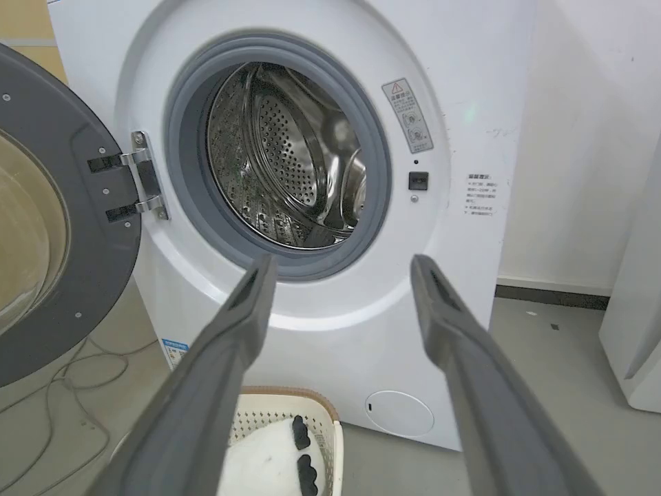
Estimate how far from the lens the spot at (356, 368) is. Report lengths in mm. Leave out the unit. 544
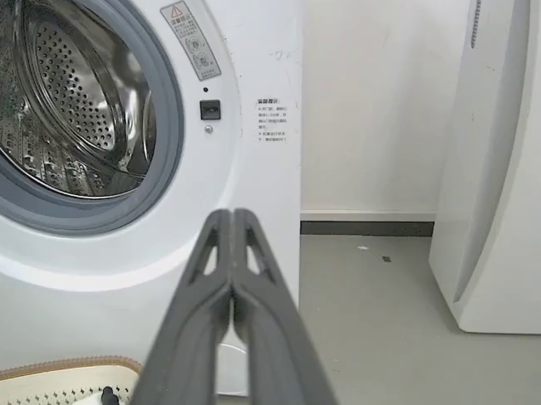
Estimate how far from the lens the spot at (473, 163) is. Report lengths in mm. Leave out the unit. 706
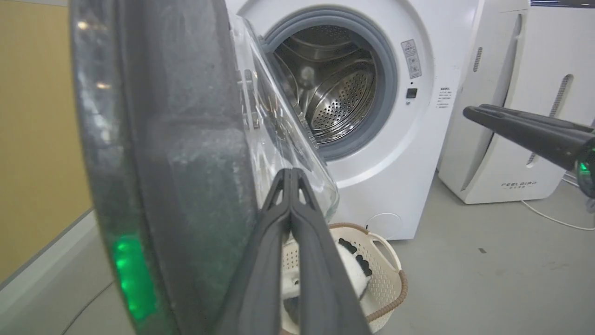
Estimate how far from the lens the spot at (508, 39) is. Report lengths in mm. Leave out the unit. 624
